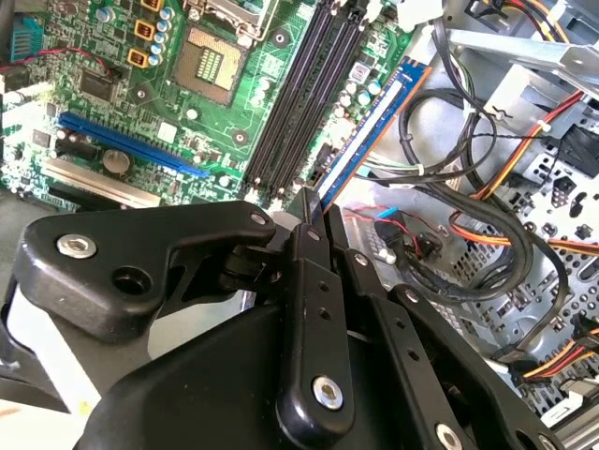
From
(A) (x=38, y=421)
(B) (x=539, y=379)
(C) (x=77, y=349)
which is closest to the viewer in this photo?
(C) (x=77, y=349)

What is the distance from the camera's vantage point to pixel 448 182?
266 mm

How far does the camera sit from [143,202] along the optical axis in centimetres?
29.2

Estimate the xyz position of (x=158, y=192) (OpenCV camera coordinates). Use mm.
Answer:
(-114, -26, 302)

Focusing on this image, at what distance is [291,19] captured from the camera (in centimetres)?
24.2

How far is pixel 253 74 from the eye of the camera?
0.258 m

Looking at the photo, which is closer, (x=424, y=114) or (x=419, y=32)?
(x=419, y=32)

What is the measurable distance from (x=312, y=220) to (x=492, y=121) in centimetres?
15.3

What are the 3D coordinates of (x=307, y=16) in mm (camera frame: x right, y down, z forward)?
(6, -136, 241)

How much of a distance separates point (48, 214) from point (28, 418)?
16.9cm

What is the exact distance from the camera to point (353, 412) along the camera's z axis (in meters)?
0.062

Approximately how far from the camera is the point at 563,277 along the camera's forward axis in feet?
0.694

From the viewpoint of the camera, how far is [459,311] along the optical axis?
26.3cm

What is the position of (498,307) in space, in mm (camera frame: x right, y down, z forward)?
(158, 65, 290)

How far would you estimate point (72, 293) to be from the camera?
0.062 metres

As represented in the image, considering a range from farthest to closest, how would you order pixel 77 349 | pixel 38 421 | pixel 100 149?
pixel 100 149 > pixel 38 421 > pixel 77 349

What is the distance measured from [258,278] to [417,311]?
4.7 cm

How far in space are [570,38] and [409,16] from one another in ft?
0.408

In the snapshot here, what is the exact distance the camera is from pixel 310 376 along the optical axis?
0.064m

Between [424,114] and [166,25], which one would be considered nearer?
[166,25]

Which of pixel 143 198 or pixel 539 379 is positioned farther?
pixel 143 198

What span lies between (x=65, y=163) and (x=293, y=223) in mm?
236
